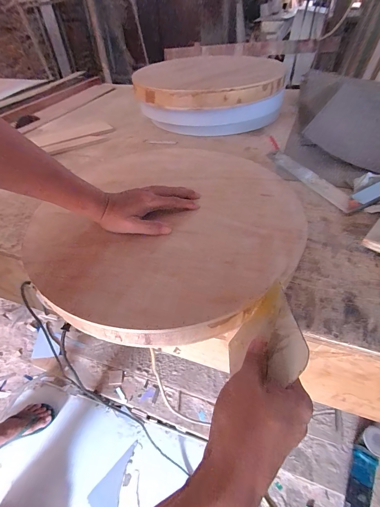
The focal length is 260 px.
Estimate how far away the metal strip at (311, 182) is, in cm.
60.5
